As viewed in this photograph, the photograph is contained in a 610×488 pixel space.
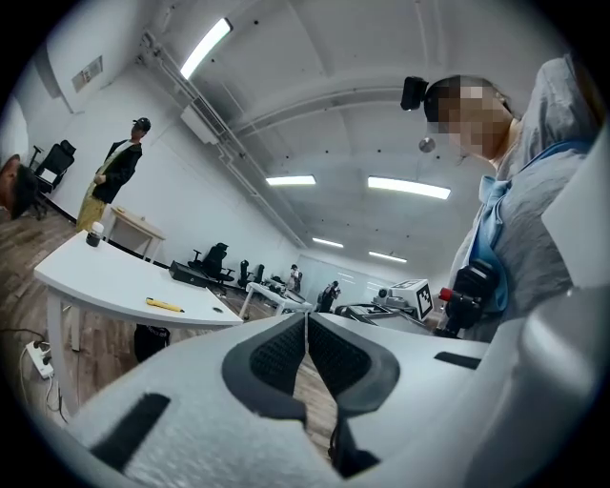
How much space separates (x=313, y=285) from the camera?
591.7 centimetres

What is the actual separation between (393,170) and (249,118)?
2983 millimetres

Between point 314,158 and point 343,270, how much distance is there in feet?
14.048

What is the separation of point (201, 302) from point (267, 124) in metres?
3.148

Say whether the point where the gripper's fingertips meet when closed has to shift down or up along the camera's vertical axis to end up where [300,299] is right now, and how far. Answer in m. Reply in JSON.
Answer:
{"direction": "down", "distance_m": 1.005}

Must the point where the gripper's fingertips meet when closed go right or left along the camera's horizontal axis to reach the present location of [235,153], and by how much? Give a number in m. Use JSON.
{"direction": "left", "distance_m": 1.607}

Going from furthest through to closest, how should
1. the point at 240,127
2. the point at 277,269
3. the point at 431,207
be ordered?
the point at 277,269 → the point at 431,207 → the point at 240,127

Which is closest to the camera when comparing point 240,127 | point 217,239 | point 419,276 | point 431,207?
point 240,127

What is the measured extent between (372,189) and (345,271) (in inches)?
137.14

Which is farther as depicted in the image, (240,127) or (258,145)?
(258,145)

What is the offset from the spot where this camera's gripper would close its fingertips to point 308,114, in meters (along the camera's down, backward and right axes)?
(-2.091, -1.730, 0.020)

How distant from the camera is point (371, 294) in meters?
5.001

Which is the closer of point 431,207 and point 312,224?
point 431,207

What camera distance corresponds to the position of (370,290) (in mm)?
5061

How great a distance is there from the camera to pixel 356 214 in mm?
4475

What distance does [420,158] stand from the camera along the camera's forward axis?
1.945m

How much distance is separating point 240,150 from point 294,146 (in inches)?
50.73

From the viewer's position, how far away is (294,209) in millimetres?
5628

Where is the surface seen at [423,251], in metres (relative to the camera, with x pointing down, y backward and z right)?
(0.312, -4.665, 4.514)

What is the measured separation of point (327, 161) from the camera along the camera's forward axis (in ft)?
9.672

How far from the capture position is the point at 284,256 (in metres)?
6.385

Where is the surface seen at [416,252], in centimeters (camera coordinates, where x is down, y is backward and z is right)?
(35.6, -486.9, 429.9)

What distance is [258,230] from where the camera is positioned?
186.95 inches

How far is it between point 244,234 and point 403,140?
4.539 metres

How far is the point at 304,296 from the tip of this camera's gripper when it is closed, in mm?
6152

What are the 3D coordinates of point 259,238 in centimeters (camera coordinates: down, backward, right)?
(-15.1, -486.8, -162.8)
